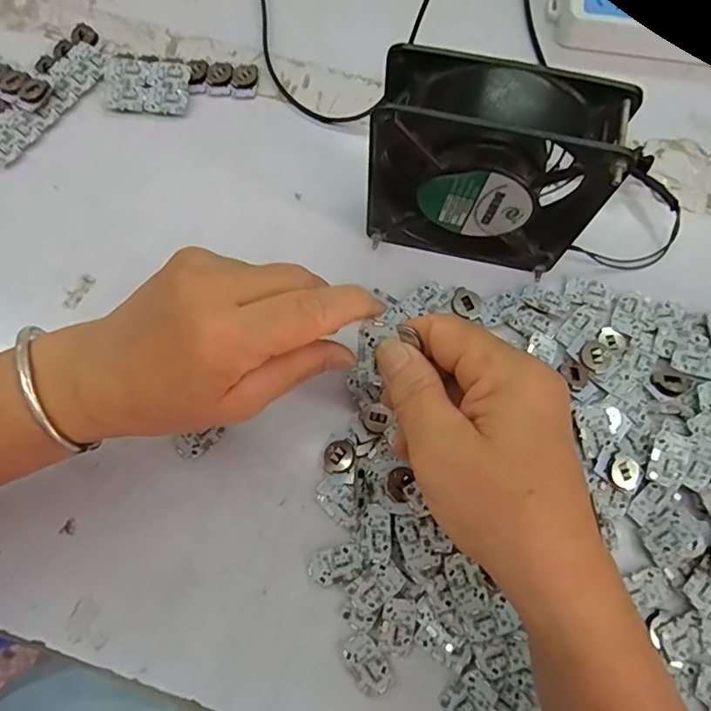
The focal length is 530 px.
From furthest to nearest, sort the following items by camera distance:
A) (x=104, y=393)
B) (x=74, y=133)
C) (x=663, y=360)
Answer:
(x=74, y=133) → (x=663, y=360) → (x=104, y=393)

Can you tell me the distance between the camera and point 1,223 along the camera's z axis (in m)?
0.35

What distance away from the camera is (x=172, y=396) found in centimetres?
20.2

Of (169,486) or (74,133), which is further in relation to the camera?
(74,133)

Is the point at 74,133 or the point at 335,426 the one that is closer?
the point at 335,426

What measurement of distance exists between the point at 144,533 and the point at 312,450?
0.345 feet

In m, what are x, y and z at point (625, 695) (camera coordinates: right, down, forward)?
(0.090, 0.114, 0.176)

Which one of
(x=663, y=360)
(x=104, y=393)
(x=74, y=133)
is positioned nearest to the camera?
(x=104, y=393)

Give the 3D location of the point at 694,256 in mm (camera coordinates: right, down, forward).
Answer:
(219, -64, 339)

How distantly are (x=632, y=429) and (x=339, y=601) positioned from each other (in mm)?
193

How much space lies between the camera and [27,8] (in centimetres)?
40.3

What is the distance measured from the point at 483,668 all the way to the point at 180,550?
173 millimetres

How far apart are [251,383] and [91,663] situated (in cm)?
18.9

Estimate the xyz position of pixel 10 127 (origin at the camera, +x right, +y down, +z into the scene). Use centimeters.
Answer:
(-23.9, -15.8, 36.4)

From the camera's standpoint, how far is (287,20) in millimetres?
394

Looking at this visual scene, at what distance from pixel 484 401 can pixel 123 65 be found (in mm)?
357

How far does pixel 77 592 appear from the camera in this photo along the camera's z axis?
28.9 cm

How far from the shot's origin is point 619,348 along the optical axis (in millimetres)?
320

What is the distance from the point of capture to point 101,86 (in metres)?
0.38

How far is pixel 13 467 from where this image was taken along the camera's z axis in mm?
227

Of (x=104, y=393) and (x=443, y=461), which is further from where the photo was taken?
(x=104, y=393)

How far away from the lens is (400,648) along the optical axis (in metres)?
0.28
